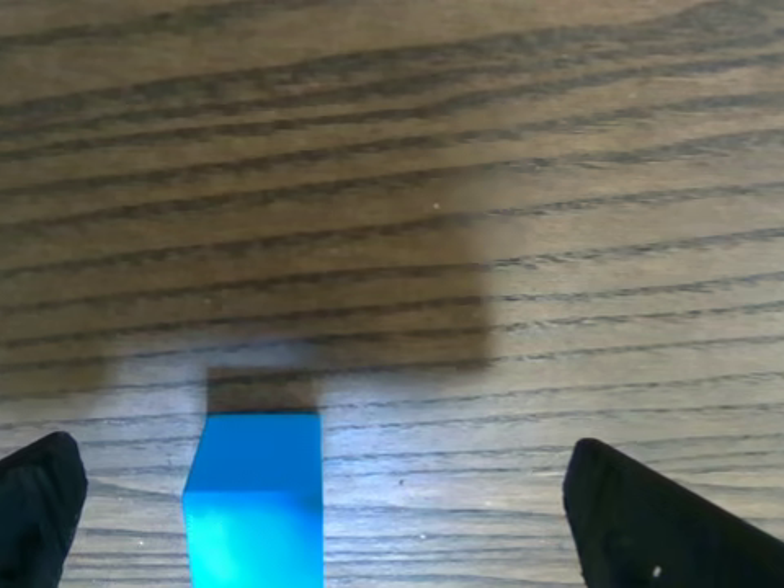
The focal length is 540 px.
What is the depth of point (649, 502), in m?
0.074
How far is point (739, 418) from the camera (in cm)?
12.3
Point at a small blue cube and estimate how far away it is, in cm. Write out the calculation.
Position in the image: (255, 500)
Endpoints: (183, 498), (320, 498)
Apparent size = 320 − 183 = 137 px
Physical size ≈ 2.5 cm
Depth = focal length × physical size / apparent size = 540 × 2.5 / 137 = 9.9 cm
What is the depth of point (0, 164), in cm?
9.9
